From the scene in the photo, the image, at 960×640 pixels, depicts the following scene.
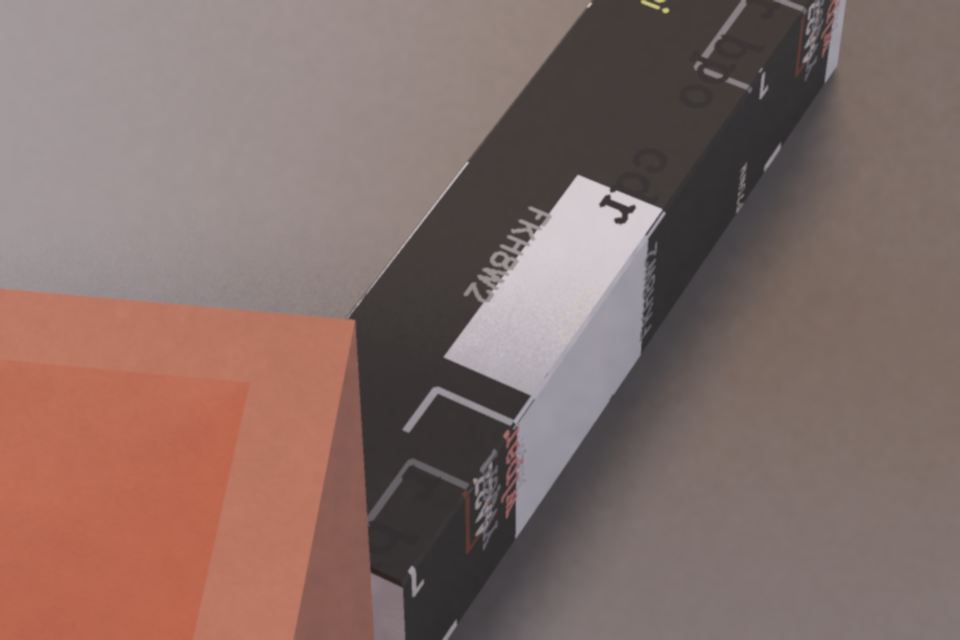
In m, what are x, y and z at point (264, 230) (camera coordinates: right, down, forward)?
(-0.050, -0.021, 0.640)

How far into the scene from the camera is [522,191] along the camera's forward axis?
23.30 inches

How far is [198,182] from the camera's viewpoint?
25.58 inches

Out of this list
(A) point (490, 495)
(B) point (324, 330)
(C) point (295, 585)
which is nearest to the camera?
(C) point (295, 585)

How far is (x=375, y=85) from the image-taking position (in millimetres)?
670

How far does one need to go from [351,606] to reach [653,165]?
0.835 feet

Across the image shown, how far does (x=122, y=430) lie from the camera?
0.340 meters

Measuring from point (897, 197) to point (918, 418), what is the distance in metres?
0.066

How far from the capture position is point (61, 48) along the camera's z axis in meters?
0.679

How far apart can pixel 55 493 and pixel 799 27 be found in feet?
1.039

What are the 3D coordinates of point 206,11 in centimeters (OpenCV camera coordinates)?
(-6.8, -7.7, 68.7)

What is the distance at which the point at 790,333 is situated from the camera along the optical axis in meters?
0.619

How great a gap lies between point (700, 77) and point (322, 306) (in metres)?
0.100

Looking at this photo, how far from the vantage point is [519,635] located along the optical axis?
0.568 m

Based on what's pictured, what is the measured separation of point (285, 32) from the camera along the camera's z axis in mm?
682

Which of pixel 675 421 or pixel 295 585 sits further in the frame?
pixel 675 421

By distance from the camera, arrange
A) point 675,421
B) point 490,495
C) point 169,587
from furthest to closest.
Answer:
1. point 675,421
2. point 490,495
3. point 169,587

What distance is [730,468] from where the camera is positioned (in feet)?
1.952

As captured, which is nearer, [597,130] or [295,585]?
[295,585]

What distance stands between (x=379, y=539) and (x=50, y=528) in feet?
0.588

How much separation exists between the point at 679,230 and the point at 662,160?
0.055 ft

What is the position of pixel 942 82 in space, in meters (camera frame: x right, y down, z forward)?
(0.113, -0.058, 0.670)
